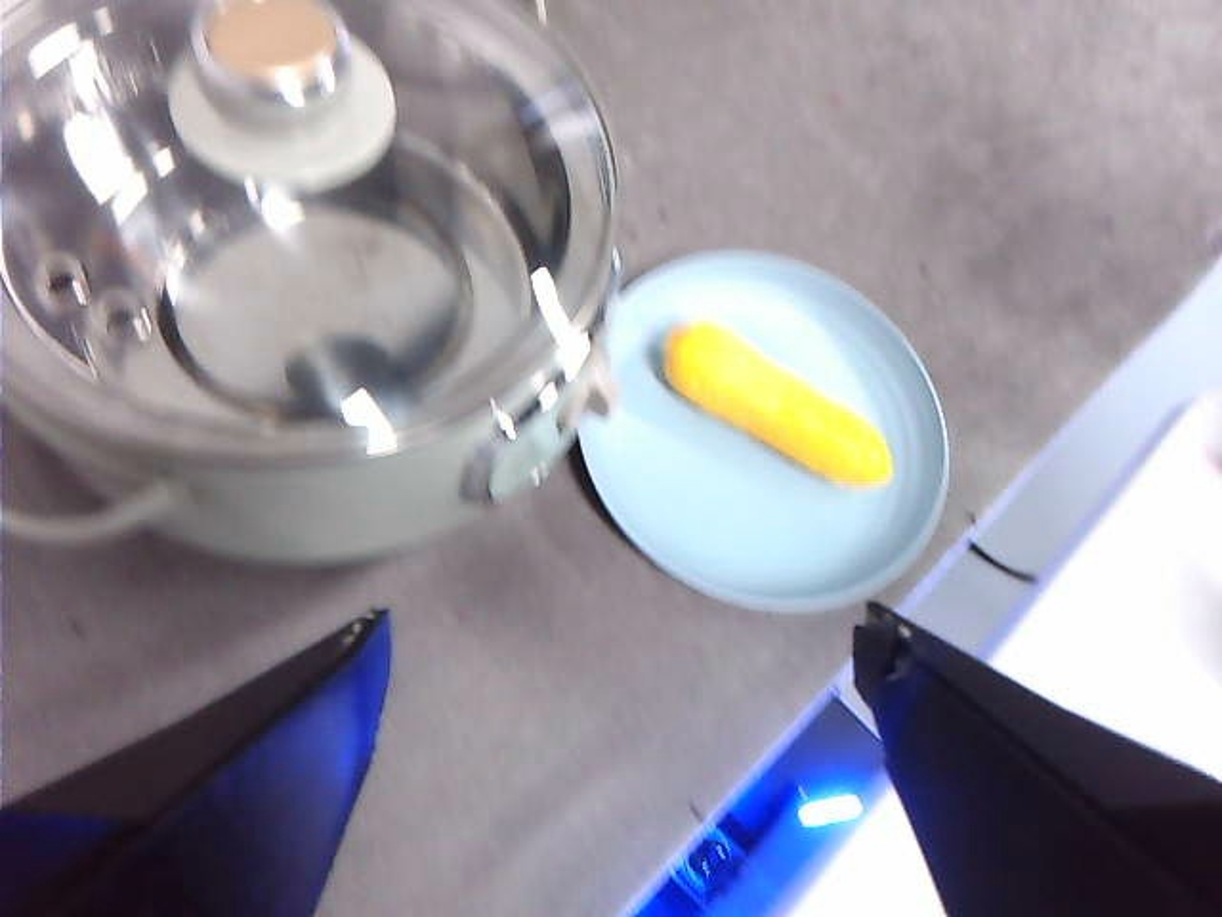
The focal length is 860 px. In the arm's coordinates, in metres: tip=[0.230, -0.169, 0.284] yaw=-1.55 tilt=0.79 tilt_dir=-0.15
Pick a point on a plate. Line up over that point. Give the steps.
Plate: pixel (739, 524)
Where the gripper would land: (522, 774)
Gap right in the picture ~ 0.102 m
Gap up in the picture ~ 0.117 m
Picture right, in the arm's axes = (cos(yaw), sin(yaw)) = (cos(-1.55), sin(-1.55)) = (0.021, -1.000)
Picture up, in the arm's axes = (-sin(yaw), cos(yaw)) = (1.000, 0.021)
Move = gap right * picture right + gap up * picture up = 0.102 * (0.021, -1.000) + 0.117 * (1.000, 0.021) = (0.119, -0.100) m
Target = tip + move = (0.230, -0.169) + (0.119, -0.100) = (0.349, -0.269) m
Distance to move = sqrt(0.119**2 + (-0.100)**2) = 0.155 m
Lined up before the move (within 0.02 m)? 0.155 >= 0.02, so no
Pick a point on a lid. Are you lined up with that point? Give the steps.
Lid: pixel (308, 228)
Where the gripper would land: (522, 774)
Gap right in the picture ~ -0.110 m
Gap up in the picture ~ 0.229 m
Picture right, in the arm's axes = (cos(yaw), sin(yaw)) = (cos(-1.55), sin(-1.55)) = (0.021, -1.000)
Picture up, in the arm's axes = (-sin(yaw), cos(yaw)) = (1.000, 0.021)
Move = gap right * picture right + gap up * picture up = -0.110 * (0.021, -1.000) + 0.229 * (1.000, 0.021) = (0.227, 0.115) m
Target = tip + move = (0.230, -0.169) + (0.227, 0.115) = (0.457, -0.054) m
Distance to move = sqrt(0.227**2 + 0.115**2) = 0.254 m
Lined up (within 0.02 m)? 0.254 >= 0.02, so no
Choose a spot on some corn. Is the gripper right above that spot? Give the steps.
Corn: pixel (715, 367)
Where the gripper would land: (522, 774)
Gap right in the picture ~ 0.084 m
Gap up in the picture ~ 0.184 m
Picture right, in the arm's axes = (cos(yaw), sin(yaw)) = (cos(-1.55), sin(-1.55)) = (0.021, -1.000)
Picture up, in the arm's axes = (-sin(yaw), cos(yaw)) = (1.000, 0.021)
Move = gap right * picture right + gap up * picture up = 0.084 * (0.021, -1.000) + 0.184 * (1.000, 0.021) = (0.186, -0.080) m
Target = tip + move = (0.230, -0.169) + (0.186, -0.080) = (0.416, -0.249) m
Distance to move = sqrt(0.186**2 + (-0.080)**2) = 0.202 m
Lined up (within 0.02 m)? 0.202 >= 0.02, so no
